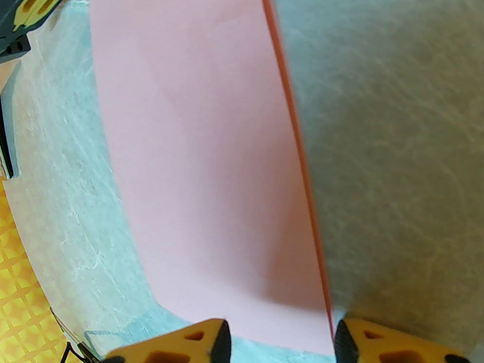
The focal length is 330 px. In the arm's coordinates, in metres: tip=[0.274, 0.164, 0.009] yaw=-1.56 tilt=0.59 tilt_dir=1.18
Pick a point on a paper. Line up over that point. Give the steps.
Paper: pixel (195, 112)
Spot straight below the gripper: (298, 309)
Offset right in the picture ≈ -0.035 m
Offset up in the picture ≈ 0.059 m
Picture right, in the arm's axes = (cos(yaw), sin(yaw)) = (cos(-1.56), sin(-1.56)) = (0.011, -1.000)
Picture up, in the arm's axes = (-sin(yaw), cos(yaw)) = (1.000, 0.011)
Move = offset right * picture right + offset up * picture up = -0.035 * (0.011, -1.000) + 0.059 * (1.000, 0.011) = (0.059, 0.036) m
Goal = tip + move = (0.274, 0.164) + (0.059, 0.036) = (0.333, 0.200) m
Length of the move = sqrt(0.059^2 + 0.036^2) = 0.069 m
Lined up before moving (within 0.02 m)? 0.069 >= 0.02, so no
